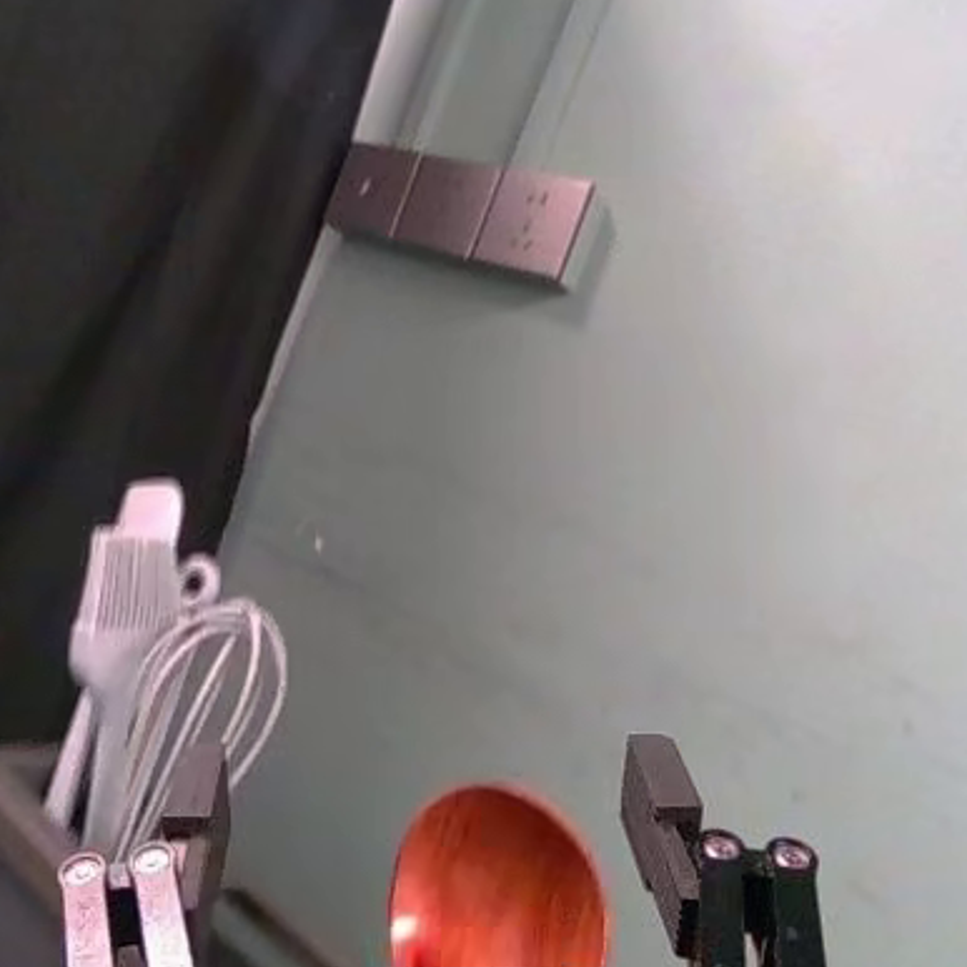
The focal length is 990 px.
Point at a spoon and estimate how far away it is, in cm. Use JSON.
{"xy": [497, 893], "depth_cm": 26.0}
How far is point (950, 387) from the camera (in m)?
0.689
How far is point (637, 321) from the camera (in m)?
0.820
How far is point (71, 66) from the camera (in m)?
0.834
